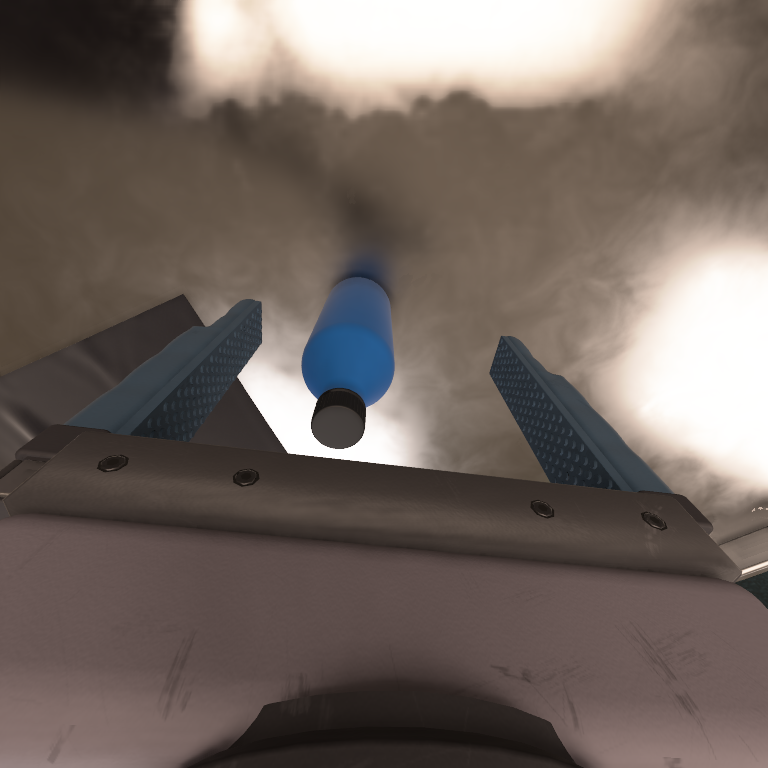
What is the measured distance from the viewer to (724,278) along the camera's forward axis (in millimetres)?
387

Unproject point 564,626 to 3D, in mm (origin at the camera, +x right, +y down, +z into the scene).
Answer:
(26, 35, 54)

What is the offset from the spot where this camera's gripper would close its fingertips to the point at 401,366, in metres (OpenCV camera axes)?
(0.022, 0.005, 0.226)

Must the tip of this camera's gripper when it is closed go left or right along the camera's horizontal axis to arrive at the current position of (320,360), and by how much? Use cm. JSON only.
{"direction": "left", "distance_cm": 4.0}

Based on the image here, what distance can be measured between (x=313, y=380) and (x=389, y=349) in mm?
58

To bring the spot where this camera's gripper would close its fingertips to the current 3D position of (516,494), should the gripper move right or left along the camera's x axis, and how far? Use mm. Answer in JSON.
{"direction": "right", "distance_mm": 29}

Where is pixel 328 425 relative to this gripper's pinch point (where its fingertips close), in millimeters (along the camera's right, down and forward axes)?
(-29, 47, -2)

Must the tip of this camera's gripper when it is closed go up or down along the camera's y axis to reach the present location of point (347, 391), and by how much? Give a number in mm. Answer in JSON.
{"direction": "down", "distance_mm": 29}

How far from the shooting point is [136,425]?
0.096 m

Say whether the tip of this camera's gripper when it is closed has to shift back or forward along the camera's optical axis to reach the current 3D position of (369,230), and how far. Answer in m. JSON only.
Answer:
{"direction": "forward", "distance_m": 0.156}

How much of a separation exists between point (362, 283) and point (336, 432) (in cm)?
19.4

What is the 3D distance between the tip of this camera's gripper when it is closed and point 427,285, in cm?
20.3

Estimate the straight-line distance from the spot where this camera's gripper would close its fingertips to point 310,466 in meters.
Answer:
0.138

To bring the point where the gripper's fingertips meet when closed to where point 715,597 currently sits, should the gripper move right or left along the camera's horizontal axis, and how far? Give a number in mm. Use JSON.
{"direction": "right", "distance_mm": 56}

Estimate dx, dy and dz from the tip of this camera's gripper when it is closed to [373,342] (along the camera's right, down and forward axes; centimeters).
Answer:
(-0.6, -0.3, 4.6)

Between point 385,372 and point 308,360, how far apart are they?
0.173 ft

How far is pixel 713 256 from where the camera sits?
14.83 inches

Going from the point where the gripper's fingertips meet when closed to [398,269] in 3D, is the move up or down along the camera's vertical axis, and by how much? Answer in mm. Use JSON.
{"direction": "up", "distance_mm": 91}

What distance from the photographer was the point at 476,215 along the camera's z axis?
1.172 ft

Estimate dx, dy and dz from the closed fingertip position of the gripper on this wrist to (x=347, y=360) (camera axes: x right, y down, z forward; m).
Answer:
(-0.022, 0.010, 0.031)
